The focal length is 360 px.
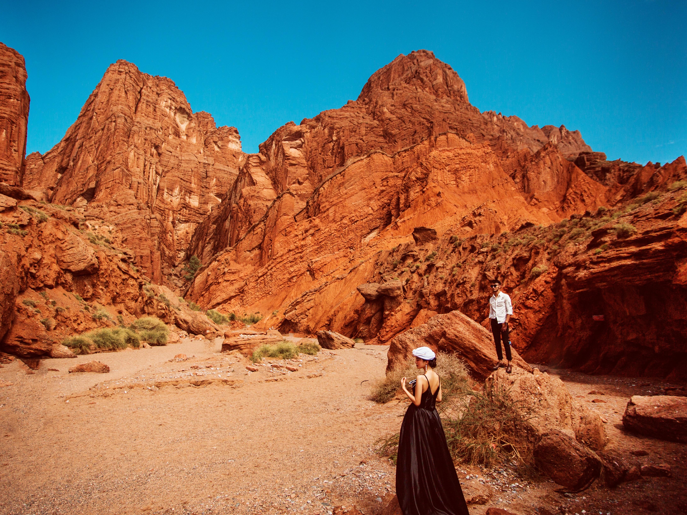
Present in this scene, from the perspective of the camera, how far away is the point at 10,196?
17.3 meters

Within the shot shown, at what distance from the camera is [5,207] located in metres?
15.1

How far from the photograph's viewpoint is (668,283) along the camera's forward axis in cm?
792

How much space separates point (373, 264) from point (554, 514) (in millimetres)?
26543

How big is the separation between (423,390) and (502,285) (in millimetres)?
13422

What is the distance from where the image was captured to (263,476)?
450 centimetres

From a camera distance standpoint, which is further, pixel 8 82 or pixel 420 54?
pixel 420 54

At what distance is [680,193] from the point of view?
870 centimetres

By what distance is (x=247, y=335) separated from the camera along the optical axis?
16349 millimetres

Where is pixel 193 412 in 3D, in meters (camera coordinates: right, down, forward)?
(-3.04, 3.14, 7.31)

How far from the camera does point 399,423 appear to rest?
627 cm

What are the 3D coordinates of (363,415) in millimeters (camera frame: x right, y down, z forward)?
(384, 3058, 7073)

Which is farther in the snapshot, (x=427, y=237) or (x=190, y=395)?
(x=427, y=237)

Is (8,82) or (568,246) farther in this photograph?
(8,82)

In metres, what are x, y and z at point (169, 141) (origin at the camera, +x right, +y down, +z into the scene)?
(-33.75, -22.46, 69.27)

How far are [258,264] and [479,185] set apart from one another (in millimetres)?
26596

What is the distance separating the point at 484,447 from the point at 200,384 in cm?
751

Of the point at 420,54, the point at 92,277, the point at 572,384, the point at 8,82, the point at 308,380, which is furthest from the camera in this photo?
the point at 420,54

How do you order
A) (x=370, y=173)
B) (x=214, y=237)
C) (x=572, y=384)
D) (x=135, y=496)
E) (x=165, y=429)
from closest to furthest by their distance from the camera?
(x=135, y=496) < (x=165, y=429) < (x=572, y=384) < (x=370, y=173) < (x=214, y=237)

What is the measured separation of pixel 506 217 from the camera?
1357 inches

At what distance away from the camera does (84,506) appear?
12.1ft

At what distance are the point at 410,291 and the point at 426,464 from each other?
1919cm

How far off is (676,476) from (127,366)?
43.5ft
